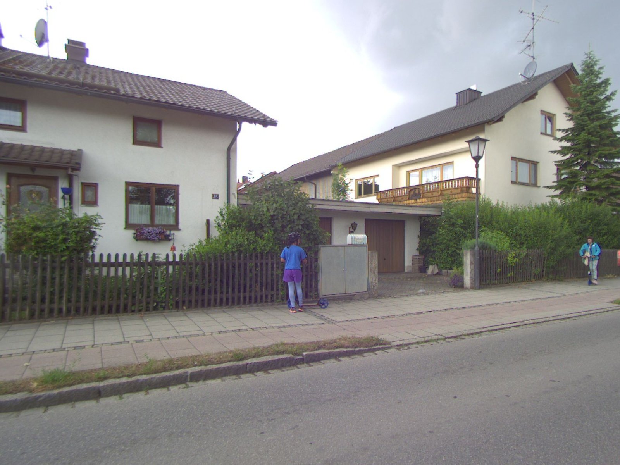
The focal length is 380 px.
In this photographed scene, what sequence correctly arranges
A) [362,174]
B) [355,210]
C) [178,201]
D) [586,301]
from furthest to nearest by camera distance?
1. [362,174]
2. [355,210]
3. [178,201]
4. [586,301]

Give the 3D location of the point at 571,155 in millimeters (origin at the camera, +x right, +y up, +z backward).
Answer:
(12116, 3447, -17832)

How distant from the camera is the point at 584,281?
1223 centimetres

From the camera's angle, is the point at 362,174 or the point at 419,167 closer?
the point at 419,167

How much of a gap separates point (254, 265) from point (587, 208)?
15.2 metres

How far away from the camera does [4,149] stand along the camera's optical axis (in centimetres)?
867

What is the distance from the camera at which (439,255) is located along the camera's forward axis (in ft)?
53.9

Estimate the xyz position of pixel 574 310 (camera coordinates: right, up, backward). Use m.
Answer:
(5.58, -1.57, -8.07)

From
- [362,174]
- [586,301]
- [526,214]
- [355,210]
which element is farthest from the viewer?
[362,174]

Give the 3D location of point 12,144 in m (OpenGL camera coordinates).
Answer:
(-7.07, 2.00, -9.01)

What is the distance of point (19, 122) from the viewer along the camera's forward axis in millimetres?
9438

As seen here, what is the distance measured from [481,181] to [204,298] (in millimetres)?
15568

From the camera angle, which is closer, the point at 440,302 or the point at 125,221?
the point at 440,302

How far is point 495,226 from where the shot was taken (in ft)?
47.4

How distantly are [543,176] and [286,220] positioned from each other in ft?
62.0

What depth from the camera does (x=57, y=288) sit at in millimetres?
6247

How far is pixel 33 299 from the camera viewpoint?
235 inches

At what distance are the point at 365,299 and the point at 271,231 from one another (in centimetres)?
260

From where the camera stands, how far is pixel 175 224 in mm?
11241

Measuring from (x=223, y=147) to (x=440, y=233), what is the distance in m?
9.64

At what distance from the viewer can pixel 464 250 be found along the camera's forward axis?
36.4 feet

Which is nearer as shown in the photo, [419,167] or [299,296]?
[299,296]

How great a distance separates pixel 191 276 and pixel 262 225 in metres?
1.76
